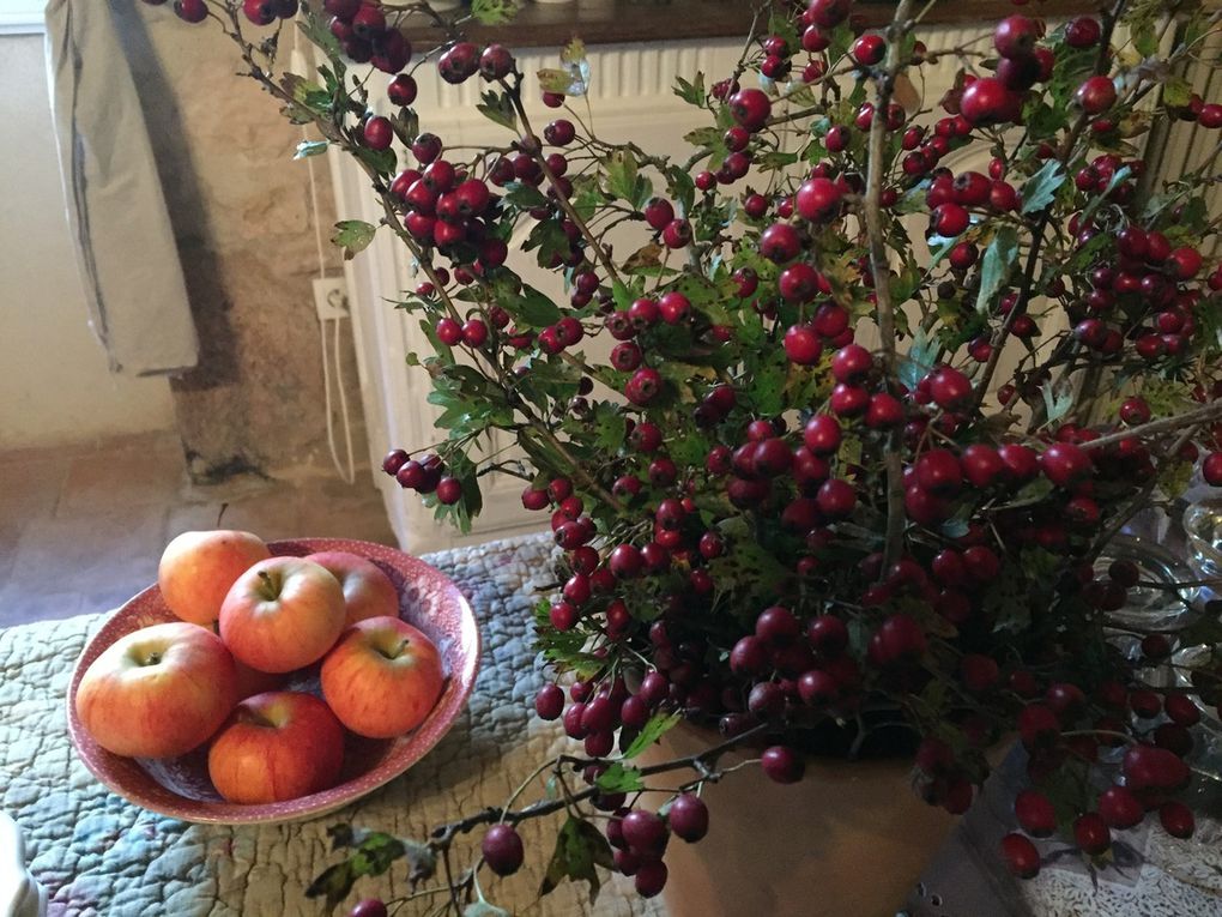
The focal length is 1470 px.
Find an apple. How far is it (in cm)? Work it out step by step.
Position in the image: (158, 691)
Edges: (80, 723), (233, 661)
Apparent size = √((233 − 80)² + (723 − 661)²) = 165 px
Actual size ≈ 8.5 cm
Depth = focal length × actual size / apparent size = 1470 × 8.5 / 165 = 75.7 cm
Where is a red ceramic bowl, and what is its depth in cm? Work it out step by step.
Position in the image: (361, 754)
Edges: (97, 777), (478, 629)
Apparent size = √((478 − 97)² + (777 − 629)²) = 409 px
Actual size ≈ 22.1 cm
Depth = focal length × actual size / apparent size = 1470 × 22.1 / 409 = 79.4 cm
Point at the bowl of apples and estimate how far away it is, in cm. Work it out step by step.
Position in the image: (272, 677)
Edges: (71, 725), (478, 633)
Apparent size = √((478 − 71)² + (725 − 633)²) = 417 px
Actual size ≈ 22.4 cm
Depth = focal length × actual size / apparent size = 1470 × 22.4 / 417 = 79.0 cm
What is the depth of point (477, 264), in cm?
58.5
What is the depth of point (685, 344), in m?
0.53
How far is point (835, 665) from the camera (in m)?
0.51
